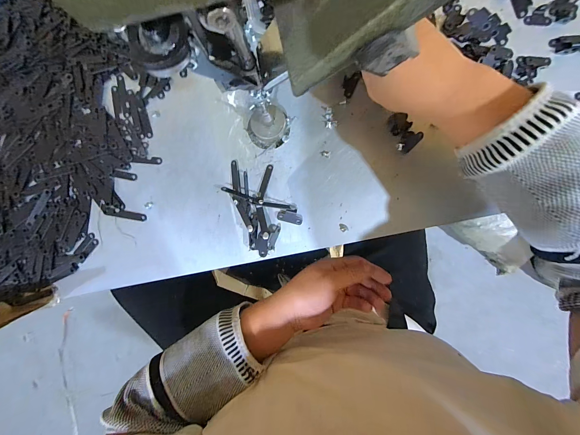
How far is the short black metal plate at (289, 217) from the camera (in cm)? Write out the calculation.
Edge pixels: (277, 213), (302, 220)
True size ≈ 3.0 cm
Size in pixels = √((302 − 277)² + (220 − 213)²) = 26 px
Focal length ≈ 270 px
Distance = focal length × true size ÷ size in pixels = 270 × 3.0 ÷ 26 = 31.2 cm
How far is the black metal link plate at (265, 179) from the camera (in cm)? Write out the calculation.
Edge pixels: (270, 164), (259, 199)
True size ≈ 4.3 cm
Size in pixels = √((270 − 259)² + (199 − 164)²) = 37 px
Distance = focal length × true size ÷ size in pixels = 270 × 4.3 ÷ 37 = 31.4 cm
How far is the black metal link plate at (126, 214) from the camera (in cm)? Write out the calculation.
Edge pixels: (101, 210), (146, 218)
True size ≈ 5.5 cm
Size in pixels = √((146 − 101)² + (218 − 210)²) = 46 px
Distance = focal length × true size ÷ size in pixels = 270 × 5.5 ÷ 46 = 32.3 cm
